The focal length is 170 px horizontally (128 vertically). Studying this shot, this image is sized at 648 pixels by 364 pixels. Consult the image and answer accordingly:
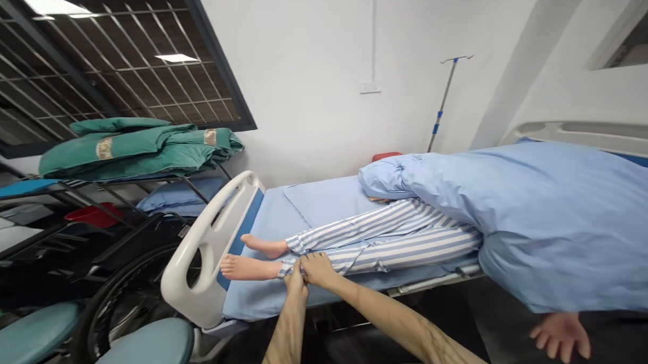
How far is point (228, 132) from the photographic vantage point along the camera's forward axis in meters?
1.33

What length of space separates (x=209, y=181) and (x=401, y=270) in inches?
66.12

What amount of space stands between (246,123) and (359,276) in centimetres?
157.3

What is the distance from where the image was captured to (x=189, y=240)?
1.699ft

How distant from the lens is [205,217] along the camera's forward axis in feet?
1.97

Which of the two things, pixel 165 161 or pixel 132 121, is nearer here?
pixel 165 161

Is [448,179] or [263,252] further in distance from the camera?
[263,252]

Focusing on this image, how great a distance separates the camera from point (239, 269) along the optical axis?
46.0 cm

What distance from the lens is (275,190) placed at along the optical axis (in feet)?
4.07

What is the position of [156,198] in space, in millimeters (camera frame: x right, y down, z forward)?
(-1332, 179, 1424)

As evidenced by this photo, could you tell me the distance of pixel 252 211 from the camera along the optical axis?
0.95m

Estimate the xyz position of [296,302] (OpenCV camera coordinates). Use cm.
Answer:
(-6.2, 36.9, 37.7)

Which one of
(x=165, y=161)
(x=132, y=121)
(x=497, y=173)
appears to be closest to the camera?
(x=497, y=173)

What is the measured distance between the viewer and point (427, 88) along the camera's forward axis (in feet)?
4.24

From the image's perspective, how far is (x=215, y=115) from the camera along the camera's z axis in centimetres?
147.4

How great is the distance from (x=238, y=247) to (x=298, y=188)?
2.040ft

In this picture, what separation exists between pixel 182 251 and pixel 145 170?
0.95 m

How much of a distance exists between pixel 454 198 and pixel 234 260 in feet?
2.35

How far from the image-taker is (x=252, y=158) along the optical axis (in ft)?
6.95

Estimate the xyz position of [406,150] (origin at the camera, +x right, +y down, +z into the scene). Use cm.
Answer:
(89.0, -43.7, 172.7)

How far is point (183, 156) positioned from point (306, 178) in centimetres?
95.2

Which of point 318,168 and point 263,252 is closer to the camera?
point 263,252

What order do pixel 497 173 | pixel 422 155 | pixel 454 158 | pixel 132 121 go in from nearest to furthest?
pixel 497 173 → pixel 454 158 → pixel 422 155 → pixel 132 121
